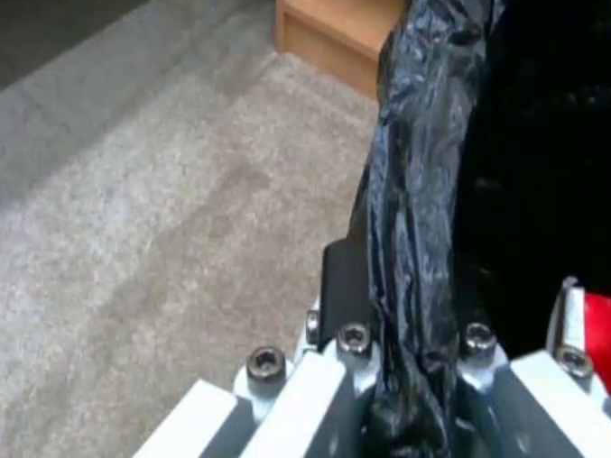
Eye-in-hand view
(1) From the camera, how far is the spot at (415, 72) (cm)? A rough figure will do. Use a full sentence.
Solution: In this image, the depth of the spot at (415, 72) is roughly 11 centimetres.
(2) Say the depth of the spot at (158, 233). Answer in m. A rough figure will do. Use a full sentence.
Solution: In this image, the depth of the spot at (158, 233) is roughly 0.50 metres.
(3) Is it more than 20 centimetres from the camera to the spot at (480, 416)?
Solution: No.
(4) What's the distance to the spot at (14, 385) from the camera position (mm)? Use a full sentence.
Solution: The spot at (14, 385) sits 402 millimetres from the camera.
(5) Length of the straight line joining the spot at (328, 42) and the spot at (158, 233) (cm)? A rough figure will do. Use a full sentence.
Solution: The Euclidean distance from the spot at (328, 42) to the spot at (158, 233) measures 33 centimetres.
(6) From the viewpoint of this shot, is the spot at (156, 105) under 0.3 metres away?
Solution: No.
